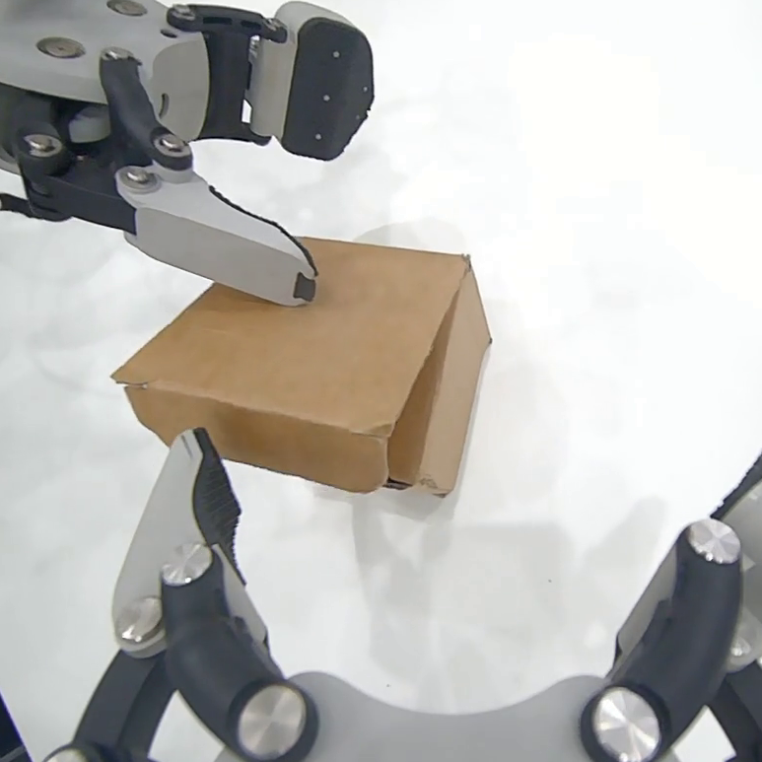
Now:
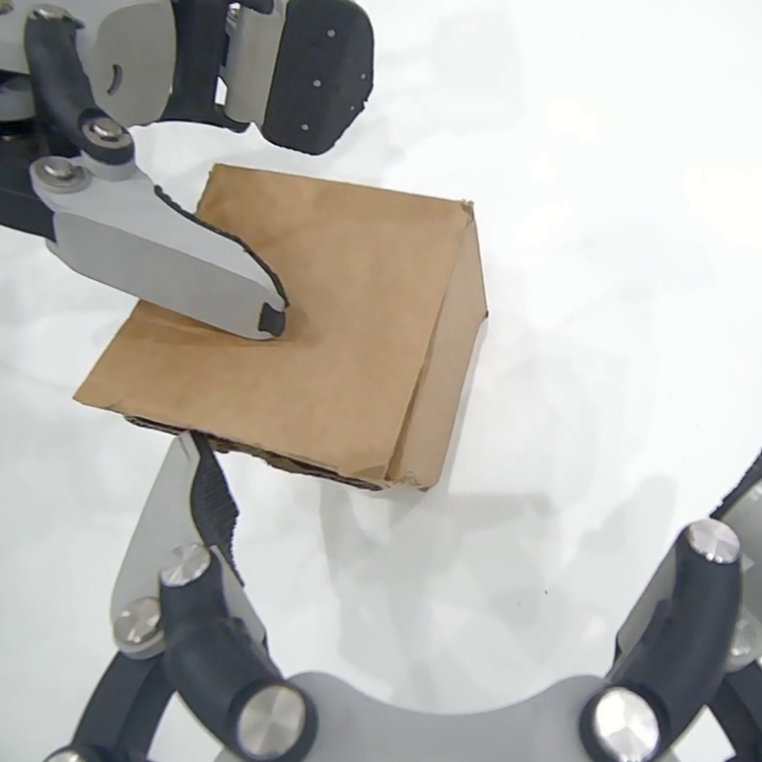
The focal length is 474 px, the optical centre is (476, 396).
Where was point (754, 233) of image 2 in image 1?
[747, 263]
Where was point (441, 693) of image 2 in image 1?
[451, 697]
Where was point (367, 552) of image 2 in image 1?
[384, 562]
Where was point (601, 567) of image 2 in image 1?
[603, 579]
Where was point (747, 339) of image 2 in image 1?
[742, 363]
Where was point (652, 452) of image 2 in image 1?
[651, 470]
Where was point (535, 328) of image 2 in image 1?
[541, 355]
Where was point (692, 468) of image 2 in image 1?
[690, 486]
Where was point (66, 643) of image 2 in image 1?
hidden
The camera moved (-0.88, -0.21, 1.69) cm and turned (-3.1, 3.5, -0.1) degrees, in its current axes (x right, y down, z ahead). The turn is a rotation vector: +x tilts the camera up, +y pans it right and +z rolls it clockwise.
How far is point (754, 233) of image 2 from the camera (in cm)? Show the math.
In image 1: (747, 263)
Lens distortion: too large to triangulate
Estimated depth ≈ 20.4 cm
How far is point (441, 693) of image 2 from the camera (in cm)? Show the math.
In image 1: (451, 697)
Lens distortion: small
With the camera's turn undone = (451, 697) rotated by (3.1, -3.5, 0.1) degrees = (423, 663)
Parallax in y = 663 − 693 = -30 px
Pixels from centre = 663 − 396 = 267 px
Depth = (focal length × move down − pixels from centre × move ahead) ÷ parallax = (474 × (-0.21) − 267 × 1.69) ÷ (-30) = (-99.54 − 451.23) ÷ (-30) = -550.77 ÷ (-30) = 18.4 cm
